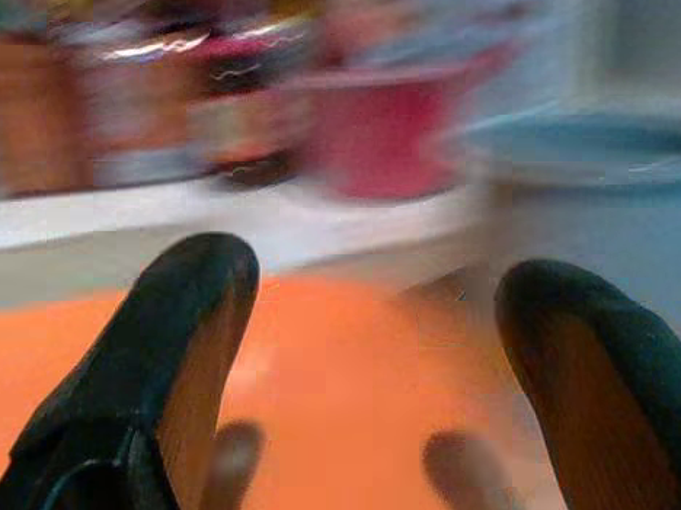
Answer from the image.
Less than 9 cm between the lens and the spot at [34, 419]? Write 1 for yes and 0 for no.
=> 1
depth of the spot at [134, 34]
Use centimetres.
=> From where the picture was taken, the spot at [134, 34] is about 43.9 cm away.
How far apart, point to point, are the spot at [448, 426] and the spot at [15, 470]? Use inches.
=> Between the spot at [448, 426] and the spot at [15, 470], the distance is 4.5 in.
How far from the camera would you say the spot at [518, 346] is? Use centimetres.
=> The spot at [518, 346] has a depth from the camera of 9.8 cm.
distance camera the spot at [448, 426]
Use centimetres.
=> The spot at [448, 426] sits 15.4 cm from the camera.
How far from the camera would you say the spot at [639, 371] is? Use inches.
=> From the viewpoint of this photo, the spot at [639, 371] is 2.6 in away.
